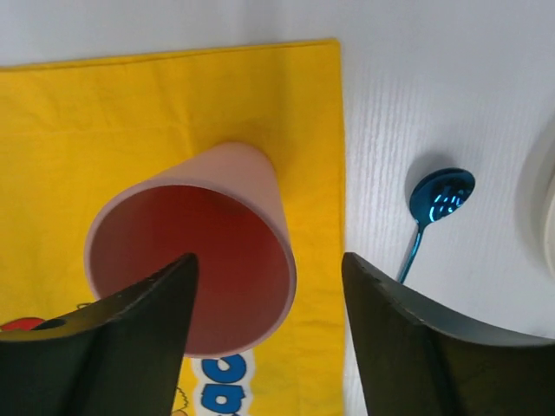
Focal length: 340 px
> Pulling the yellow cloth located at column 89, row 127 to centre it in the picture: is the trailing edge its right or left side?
left
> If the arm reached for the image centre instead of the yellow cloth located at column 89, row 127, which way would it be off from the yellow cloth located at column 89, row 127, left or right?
right
